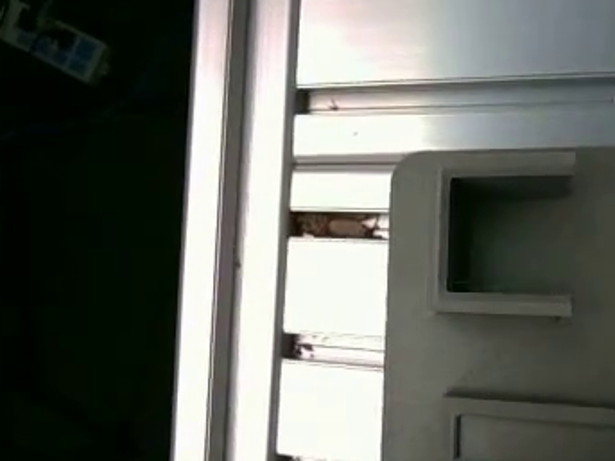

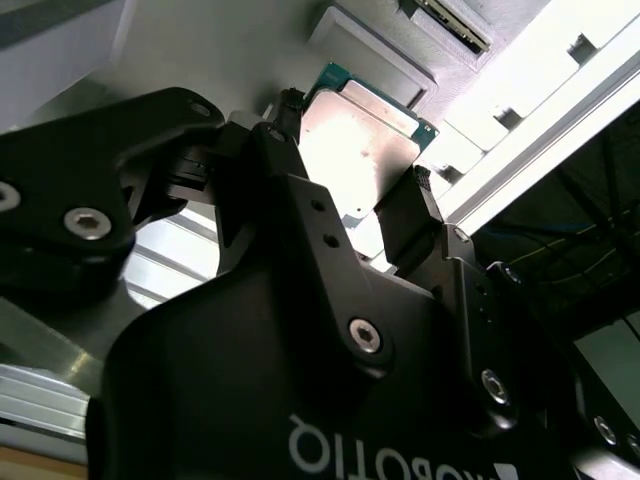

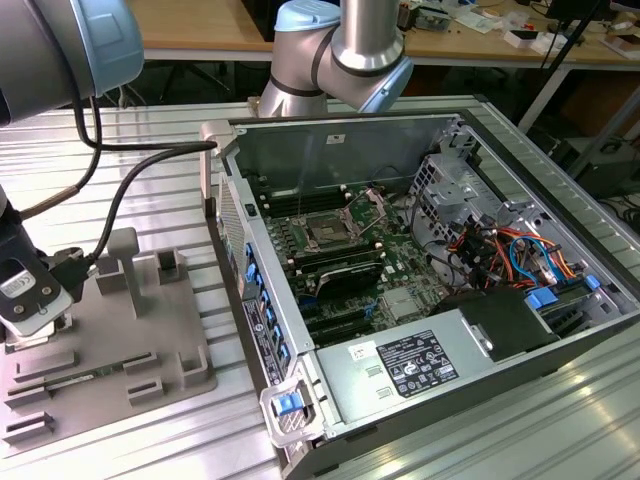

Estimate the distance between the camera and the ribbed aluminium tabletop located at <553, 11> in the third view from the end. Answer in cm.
Looks like 19.4cm.
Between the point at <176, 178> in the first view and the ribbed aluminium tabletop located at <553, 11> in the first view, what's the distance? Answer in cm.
Around 92.7cm.
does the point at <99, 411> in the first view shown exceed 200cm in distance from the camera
No
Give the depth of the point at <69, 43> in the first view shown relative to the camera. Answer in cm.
That's 113.6cm.
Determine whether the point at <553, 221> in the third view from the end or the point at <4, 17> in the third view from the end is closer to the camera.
The point at <553, 221> in the third view from the end, it seems.
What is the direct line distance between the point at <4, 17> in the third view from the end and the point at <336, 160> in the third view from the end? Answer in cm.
The distance is about 114.0cm.
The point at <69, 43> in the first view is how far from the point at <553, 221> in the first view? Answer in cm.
Estimated: 109.2cm.
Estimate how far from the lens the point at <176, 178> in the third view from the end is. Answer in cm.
I'd estimate 108.2cm.
